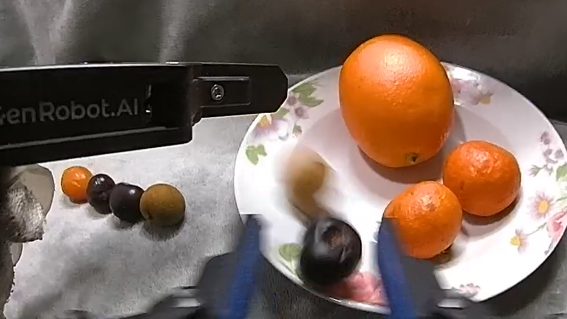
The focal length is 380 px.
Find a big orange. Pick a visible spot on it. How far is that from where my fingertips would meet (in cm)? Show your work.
Where the fingertips would meet: at (318, 235), depth ≈ 12.9 cm
Big orange: at (395, 89), depth ≈ 18.4 cm
Ahead = object depth - fingertip depth = 18.4 - 12.9 = 5.5 cm
Right of the fingertips ≈ 3.9 cm
Down from the fingertips ≈ -5.8 cm
Distance = sqrt(ahead^2 + right^2 + down^2) = sqrt(5.5^2 + 3.9^2 + (-5.8)^2) = 8.9 cm
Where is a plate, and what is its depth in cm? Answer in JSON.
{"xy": [493, 252], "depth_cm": 14.9}
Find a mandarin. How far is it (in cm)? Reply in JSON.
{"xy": [483, 174], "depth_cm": 16.4}
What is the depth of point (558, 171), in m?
0.17
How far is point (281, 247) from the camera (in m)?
0.16
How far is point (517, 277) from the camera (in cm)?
12.5
